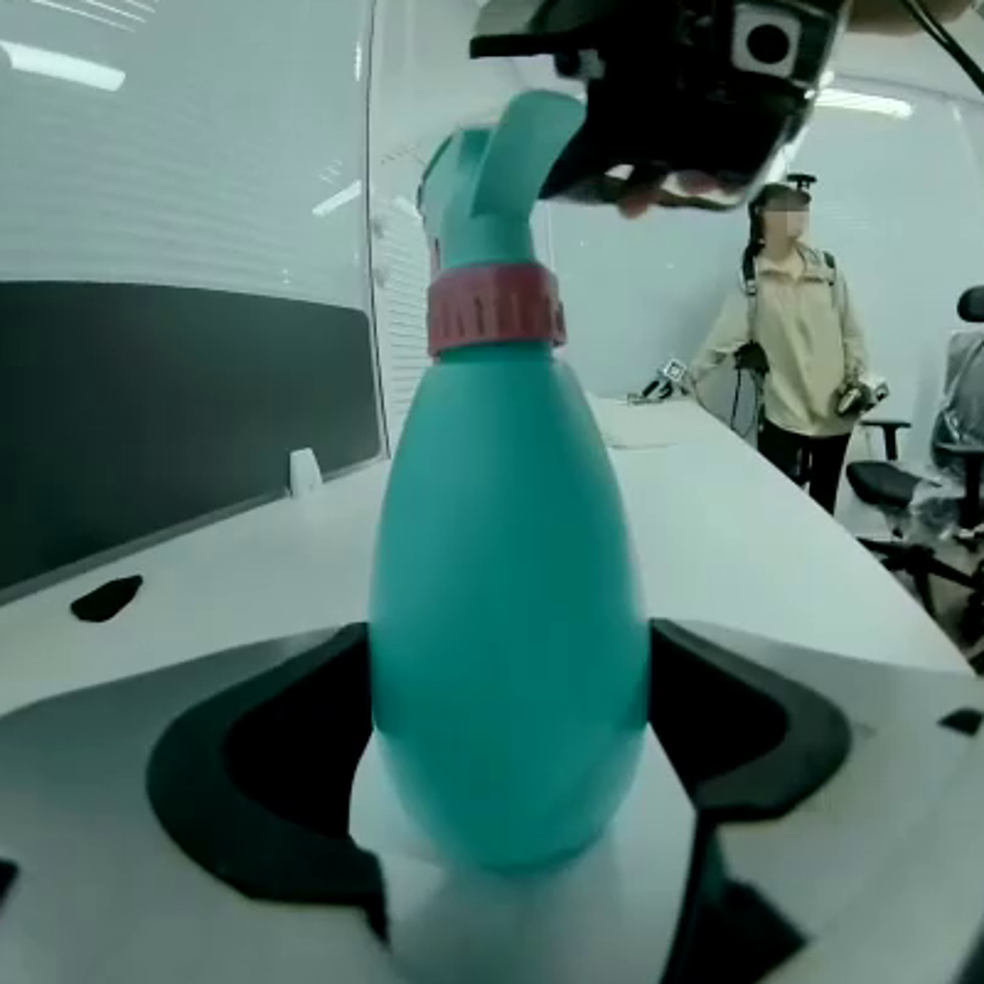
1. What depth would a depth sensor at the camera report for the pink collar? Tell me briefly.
The pink collar sits 6.7 centimeters from the camera.
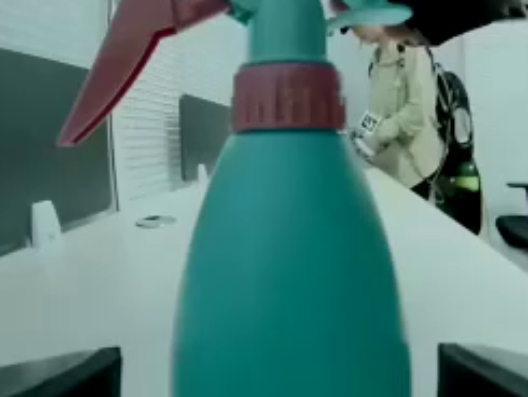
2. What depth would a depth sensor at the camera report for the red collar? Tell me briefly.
The red collar sits 8.9 centimeters from the camera.
